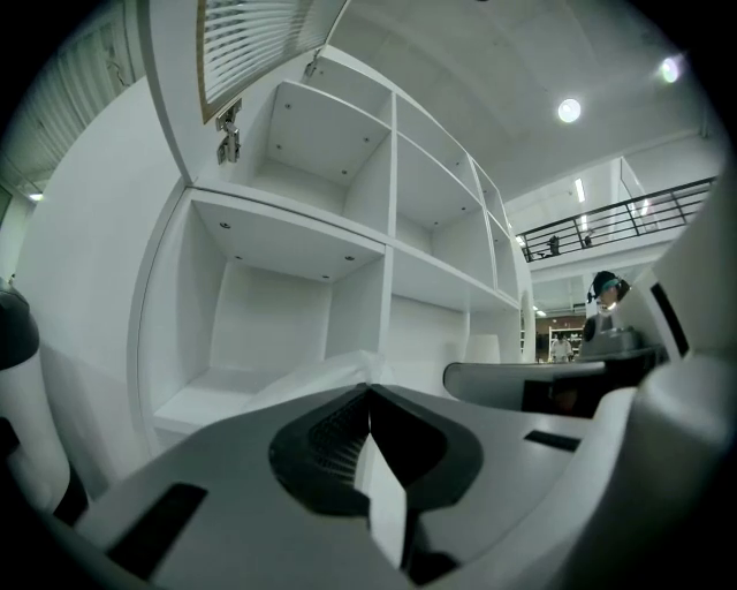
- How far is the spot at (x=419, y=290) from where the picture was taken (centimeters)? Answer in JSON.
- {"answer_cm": 48.6}
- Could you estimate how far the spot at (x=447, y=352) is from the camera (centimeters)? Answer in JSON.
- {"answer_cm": 69.1}
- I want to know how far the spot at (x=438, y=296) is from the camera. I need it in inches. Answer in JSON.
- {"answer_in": 20.9}
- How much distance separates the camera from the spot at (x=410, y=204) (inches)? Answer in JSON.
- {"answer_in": 22.6}
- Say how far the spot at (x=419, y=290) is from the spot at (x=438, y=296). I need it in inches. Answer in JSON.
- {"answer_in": 3.5}
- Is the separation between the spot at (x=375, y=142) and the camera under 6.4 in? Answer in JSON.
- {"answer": false}
